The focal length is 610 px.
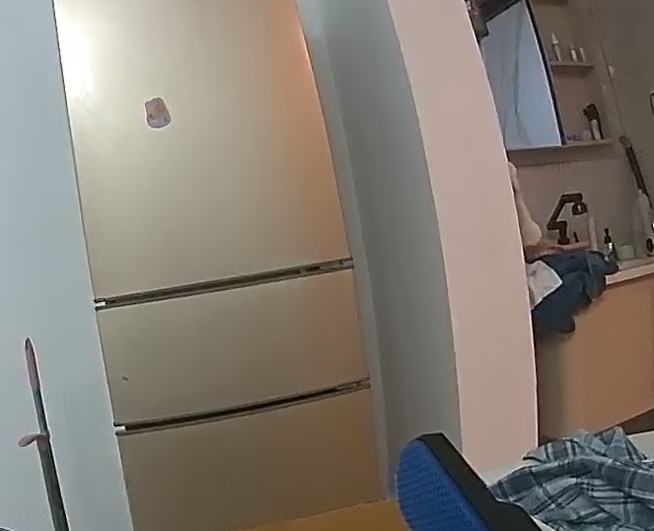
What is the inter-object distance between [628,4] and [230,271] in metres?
1.90

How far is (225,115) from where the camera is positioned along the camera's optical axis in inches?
46.22

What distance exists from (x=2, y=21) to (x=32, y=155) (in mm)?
443

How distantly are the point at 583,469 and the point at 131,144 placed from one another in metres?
0.97

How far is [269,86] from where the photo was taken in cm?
120.9

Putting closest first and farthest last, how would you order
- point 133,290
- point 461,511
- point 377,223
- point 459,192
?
1. point 461,511
2. point 133,290
3. point 459,192
4. point 377,223

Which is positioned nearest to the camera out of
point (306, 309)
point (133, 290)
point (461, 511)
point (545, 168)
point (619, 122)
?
point (461, 511)

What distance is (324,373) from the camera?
120.4 centimetres

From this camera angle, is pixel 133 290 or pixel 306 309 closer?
pixel 133 290

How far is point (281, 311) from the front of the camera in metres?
1.18

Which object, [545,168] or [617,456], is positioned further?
[545,168]

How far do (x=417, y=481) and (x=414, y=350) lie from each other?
1501 millimetres

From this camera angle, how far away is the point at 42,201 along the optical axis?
4.966 ft

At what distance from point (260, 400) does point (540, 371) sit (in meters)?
0.82

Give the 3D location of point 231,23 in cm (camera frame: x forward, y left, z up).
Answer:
(119.1, 17.9, 50.6)

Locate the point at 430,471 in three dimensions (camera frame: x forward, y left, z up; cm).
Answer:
(10.5, -2.0, -3.6)

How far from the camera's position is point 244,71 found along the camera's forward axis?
119.3cm

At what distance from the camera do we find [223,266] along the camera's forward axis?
1.15 metres

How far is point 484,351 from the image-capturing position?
55.72 inches

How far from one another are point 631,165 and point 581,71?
398 mm

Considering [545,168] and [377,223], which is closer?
[377,223]

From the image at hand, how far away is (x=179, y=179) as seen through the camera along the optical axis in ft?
3.73

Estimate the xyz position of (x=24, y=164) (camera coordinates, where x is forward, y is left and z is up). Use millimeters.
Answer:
(1501, 821, 285)
